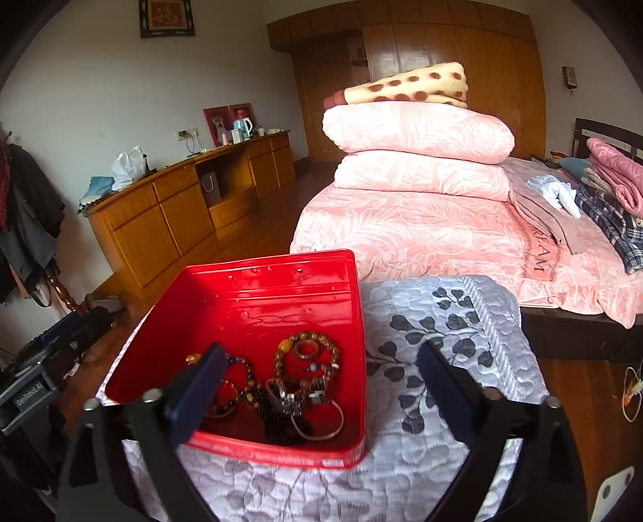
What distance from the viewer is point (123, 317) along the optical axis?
1.199 metres

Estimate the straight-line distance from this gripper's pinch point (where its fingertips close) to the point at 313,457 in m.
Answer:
0.083

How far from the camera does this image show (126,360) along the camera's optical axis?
0.194 m

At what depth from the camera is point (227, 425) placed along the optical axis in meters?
0.196

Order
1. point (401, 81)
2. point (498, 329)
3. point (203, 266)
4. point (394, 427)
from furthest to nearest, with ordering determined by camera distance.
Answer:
1. point (401, 81)
2. point (203, 266)
3. point (498, 329)
4. point (394, 427)

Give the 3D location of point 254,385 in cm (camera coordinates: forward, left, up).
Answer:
(21.6, 6.5, -10.8)

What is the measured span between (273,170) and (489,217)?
2.258m

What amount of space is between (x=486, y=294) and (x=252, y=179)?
2244 millimetres

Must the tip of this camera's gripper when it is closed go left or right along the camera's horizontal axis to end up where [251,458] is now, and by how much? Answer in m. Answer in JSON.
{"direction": "left", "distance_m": 0.057}

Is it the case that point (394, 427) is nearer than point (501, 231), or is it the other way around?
point (394, 427)

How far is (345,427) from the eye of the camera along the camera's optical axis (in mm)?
186

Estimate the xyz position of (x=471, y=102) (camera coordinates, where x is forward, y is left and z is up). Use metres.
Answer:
(2.059, -1.839, 2.100)

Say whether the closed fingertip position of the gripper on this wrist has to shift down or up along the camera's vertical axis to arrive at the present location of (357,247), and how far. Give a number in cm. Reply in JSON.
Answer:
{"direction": "up", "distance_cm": 11.1}

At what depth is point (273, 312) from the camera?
0.326m

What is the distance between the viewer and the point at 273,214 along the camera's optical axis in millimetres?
2114

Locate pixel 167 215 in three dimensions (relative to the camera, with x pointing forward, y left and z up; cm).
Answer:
(138.3, 102.4, 39.1)

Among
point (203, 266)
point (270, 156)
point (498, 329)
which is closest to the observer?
point (498, 329)

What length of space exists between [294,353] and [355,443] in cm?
14.6

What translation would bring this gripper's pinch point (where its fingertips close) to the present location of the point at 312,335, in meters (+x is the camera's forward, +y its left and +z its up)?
(0.142, 0.012, -0.033)

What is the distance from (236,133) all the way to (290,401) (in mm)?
2343

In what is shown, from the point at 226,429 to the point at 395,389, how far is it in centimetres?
17.0

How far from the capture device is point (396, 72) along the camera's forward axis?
2191 millimetres

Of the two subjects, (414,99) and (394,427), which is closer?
(394,427)

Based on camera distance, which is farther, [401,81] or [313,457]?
[401,81]

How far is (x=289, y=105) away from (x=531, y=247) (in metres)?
3.830

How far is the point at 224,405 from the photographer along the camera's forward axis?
21.2 centimetres

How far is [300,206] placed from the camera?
218.2cm
